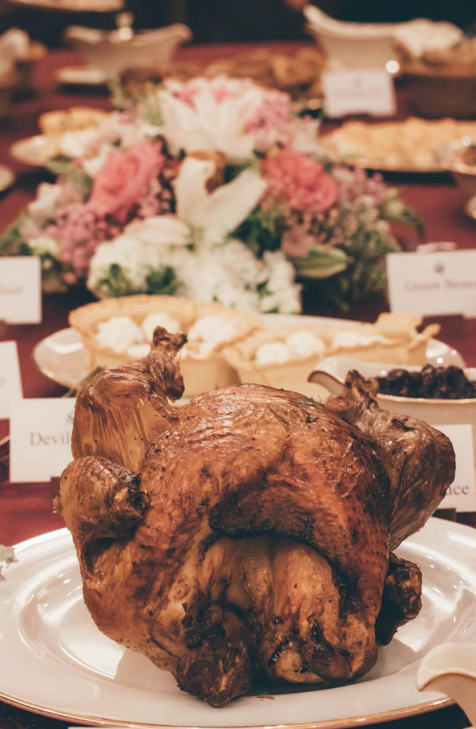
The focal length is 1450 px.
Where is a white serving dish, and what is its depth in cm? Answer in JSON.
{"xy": [73, 364], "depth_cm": 135.1}
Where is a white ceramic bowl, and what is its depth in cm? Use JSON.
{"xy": [126, 47], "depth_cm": 264.3}
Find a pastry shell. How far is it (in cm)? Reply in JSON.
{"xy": [302, 367], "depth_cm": 126.2}
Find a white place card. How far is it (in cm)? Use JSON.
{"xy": [40, 438], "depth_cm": 118.4}
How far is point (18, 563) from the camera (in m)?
0.999
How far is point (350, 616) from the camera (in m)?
0.876
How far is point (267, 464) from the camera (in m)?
0.879
